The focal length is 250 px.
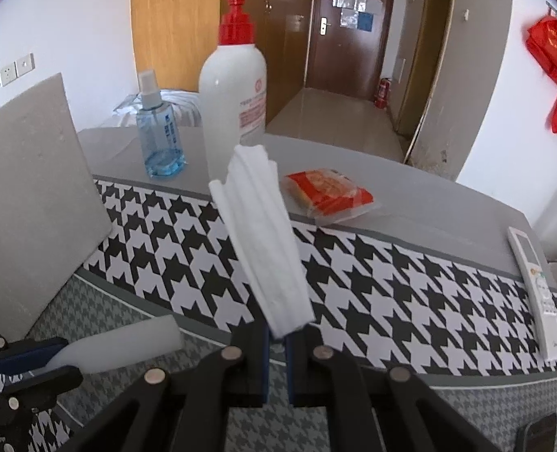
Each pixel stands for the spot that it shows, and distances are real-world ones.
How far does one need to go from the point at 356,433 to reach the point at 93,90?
4.914 feet

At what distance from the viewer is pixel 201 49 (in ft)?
3.249

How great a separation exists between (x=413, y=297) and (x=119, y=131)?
20.23 inches

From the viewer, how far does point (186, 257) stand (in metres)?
0.193

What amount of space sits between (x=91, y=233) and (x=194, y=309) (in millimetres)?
124

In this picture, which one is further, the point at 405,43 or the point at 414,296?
the point at 405,43

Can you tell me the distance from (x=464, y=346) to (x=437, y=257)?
9.2 cm

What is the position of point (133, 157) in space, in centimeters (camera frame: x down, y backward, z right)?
(-10.0, -30.3, -20.5)

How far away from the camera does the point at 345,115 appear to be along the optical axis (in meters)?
2.506

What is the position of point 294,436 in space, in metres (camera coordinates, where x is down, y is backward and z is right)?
(0.121, -0.106, 0.010)

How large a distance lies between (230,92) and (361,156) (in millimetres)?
221

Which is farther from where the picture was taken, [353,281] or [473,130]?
[473,130]

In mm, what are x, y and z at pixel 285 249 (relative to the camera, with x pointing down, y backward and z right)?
(10, -108, 3)

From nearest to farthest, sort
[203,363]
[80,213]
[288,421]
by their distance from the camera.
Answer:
[203,363], [288,421], [80,213]

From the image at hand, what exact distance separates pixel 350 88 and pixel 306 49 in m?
0.830

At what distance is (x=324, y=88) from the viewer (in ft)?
10.339

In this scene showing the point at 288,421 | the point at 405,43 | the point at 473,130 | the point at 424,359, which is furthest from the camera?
the point at 405,43

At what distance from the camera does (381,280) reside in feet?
0.614

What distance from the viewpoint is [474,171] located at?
2.983ft

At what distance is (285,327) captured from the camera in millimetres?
98

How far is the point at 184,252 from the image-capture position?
0.196 metres

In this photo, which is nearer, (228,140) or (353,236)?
(228,140)

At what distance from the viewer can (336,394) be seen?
0.058m
